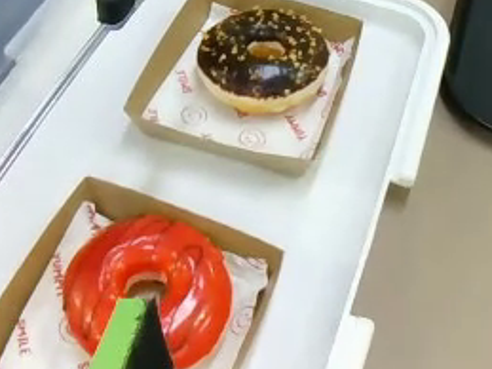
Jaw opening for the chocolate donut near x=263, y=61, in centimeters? I'd say 9.1 cm.
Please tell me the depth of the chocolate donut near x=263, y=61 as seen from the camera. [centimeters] 47.9 cm, roughly.
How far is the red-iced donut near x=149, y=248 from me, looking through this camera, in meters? Depth: 0.364 m.
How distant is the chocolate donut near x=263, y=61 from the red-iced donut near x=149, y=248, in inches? About 6.6 in, straight-line.
